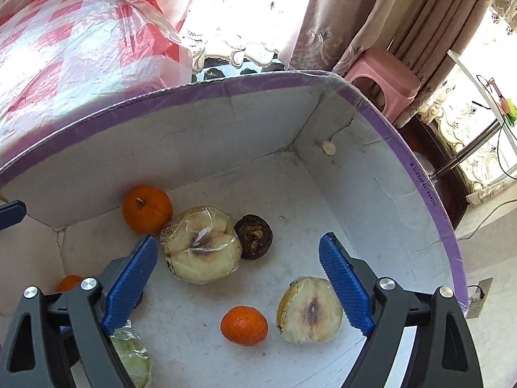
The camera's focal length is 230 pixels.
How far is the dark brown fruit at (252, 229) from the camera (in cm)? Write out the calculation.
Actual size ≈ 3.9 cm
Endpoints: (249, 214), (259, 256)
Size in the image = √((259 − 249)² + (256 − 214)²) = 43 px
Distance from the camera = focal length × actual size / size in the image = 230 × 3.9 / 43 = 20.9 cm
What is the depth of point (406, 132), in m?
1.182
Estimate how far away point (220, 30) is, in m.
0.857
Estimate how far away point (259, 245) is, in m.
0.192
